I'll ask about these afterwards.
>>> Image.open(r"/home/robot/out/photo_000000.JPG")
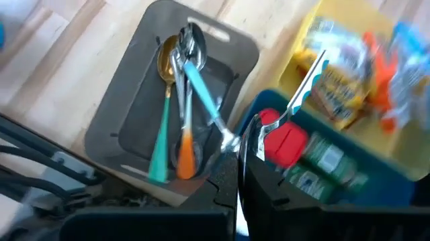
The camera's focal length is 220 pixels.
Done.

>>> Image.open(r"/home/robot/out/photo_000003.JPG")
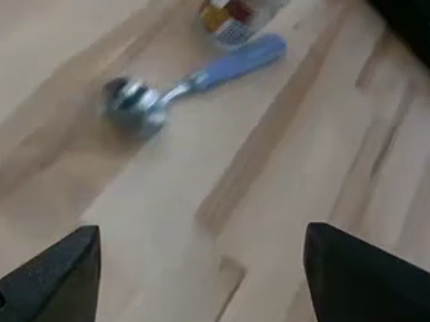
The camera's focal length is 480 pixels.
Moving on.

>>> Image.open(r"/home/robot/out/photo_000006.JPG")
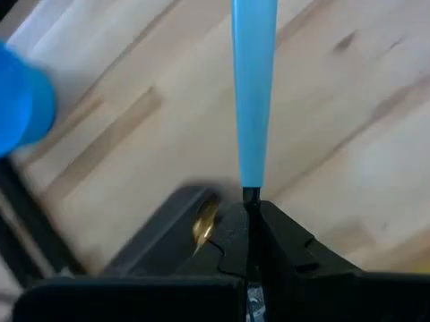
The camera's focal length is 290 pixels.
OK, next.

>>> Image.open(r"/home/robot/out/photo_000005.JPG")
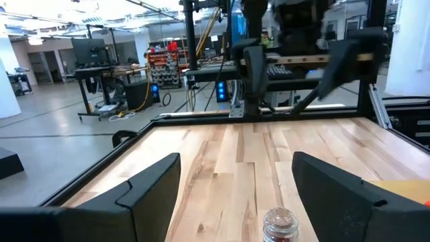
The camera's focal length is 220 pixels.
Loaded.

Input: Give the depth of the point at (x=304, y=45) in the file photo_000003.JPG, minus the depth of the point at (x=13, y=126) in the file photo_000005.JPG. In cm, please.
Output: -409 cm
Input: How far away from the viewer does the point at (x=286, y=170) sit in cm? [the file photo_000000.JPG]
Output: Approximately 29 cm
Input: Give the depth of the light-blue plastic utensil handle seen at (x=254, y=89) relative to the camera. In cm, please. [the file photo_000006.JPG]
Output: Approximately 10 cm
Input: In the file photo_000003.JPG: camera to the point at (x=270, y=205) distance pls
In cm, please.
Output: Approximately 29 cm
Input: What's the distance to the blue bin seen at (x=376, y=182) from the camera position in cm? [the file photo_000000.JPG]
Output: Approximately 31 cm
